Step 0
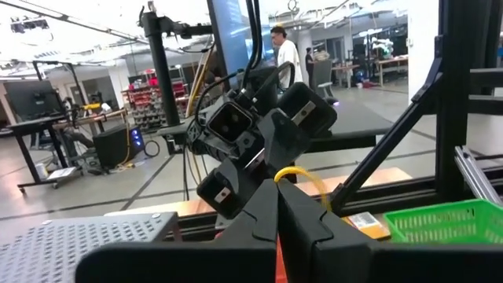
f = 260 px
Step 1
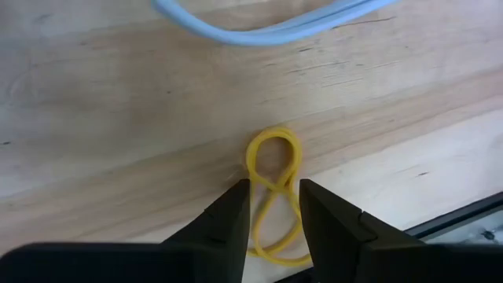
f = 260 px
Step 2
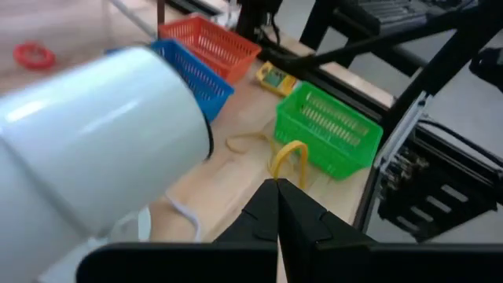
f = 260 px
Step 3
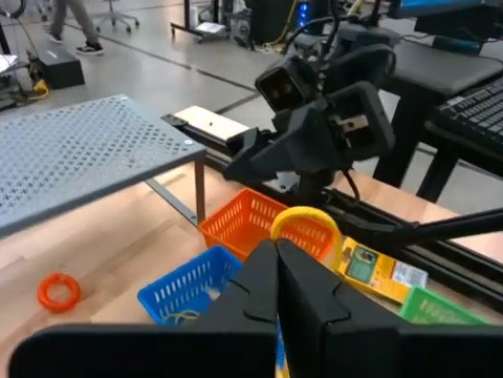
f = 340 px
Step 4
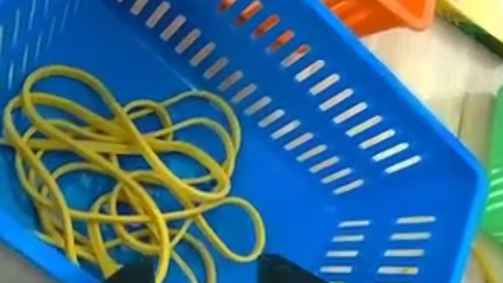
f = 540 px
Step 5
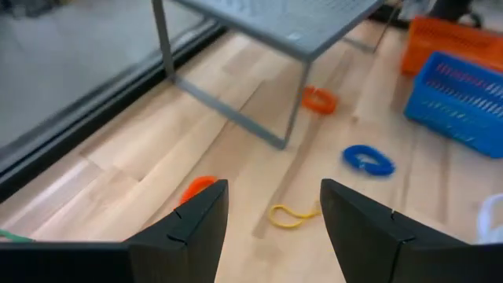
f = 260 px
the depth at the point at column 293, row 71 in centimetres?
42 centimetres
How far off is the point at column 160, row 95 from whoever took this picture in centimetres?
37 centimetres
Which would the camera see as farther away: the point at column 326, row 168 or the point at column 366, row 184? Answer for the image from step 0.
The point at column 326, row 168
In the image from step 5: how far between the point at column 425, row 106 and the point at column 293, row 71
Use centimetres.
20 centimetres
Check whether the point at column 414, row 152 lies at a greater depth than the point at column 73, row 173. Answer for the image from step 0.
No
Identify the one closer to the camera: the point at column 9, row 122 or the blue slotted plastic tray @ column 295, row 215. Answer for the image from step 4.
The point at column 9, row 122
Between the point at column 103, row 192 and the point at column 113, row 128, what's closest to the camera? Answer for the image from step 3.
The point at column 103, row 192
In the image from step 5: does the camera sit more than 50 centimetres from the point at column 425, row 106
No
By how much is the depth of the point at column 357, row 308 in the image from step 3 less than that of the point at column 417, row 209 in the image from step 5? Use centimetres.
21 centimetres
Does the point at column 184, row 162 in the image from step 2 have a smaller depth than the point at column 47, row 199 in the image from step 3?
Yes
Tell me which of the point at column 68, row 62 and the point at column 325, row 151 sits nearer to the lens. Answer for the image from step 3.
The point at column 325, row 151
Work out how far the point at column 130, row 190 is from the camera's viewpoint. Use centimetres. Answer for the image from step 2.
13 centimetres
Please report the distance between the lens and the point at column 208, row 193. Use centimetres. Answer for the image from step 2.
31 centimetres
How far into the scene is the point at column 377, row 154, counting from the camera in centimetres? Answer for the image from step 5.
31 centimetres
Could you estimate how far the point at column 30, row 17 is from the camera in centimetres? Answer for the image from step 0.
408 centimetres
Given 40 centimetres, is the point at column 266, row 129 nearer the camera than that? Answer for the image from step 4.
Yes
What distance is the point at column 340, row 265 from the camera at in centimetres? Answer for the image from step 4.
20 centimetres
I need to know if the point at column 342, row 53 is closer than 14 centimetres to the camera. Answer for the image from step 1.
Yes
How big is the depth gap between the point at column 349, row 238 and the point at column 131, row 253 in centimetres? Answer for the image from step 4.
4 centimetres
